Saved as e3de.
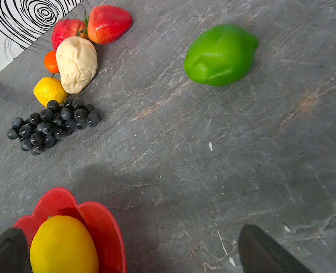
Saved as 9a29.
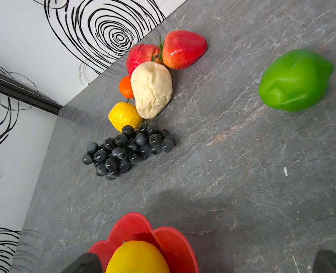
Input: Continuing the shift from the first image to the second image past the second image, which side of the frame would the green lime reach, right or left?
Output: right
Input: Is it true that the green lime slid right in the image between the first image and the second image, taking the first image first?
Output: yes
